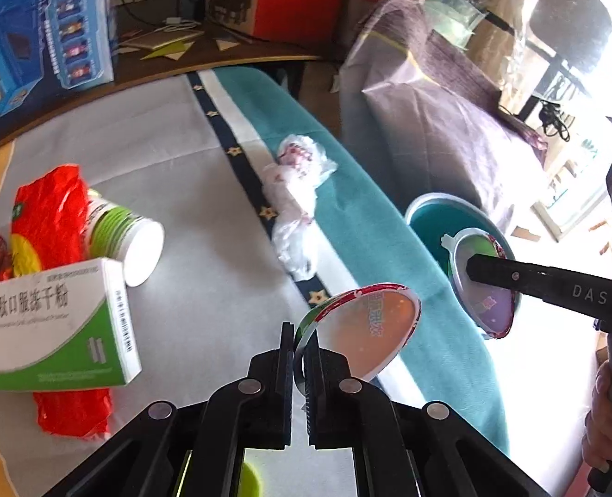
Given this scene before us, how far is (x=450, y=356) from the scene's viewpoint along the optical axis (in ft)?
0.698

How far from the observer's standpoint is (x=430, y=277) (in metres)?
0.253

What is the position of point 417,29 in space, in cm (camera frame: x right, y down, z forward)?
(21.6, -41.8, 39.1)

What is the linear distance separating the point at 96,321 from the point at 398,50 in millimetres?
586

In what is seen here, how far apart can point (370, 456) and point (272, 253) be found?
191 mm

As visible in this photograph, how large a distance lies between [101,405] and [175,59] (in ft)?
1.654

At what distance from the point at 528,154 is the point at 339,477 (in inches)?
30.50

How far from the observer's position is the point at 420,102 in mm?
479

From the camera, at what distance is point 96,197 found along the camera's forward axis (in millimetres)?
174

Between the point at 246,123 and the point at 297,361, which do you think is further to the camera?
the point at 246,123

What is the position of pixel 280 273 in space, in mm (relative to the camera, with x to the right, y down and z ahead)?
(-20, 19, 223)

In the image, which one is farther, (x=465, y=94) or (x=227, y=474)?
(x=465, y=94)

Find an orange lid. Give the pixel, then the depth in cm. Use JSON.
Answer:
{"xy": [363, 330], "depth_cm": 12.9}

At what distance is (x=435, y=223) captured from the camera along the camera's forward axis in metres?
0.449

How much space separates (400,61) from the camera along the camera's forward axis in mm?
435

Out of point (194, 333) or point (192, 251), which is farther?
point (192, 251)

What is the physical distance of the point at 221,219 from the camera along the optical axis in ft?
0.786

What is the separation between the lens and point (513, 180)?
17.77 inches
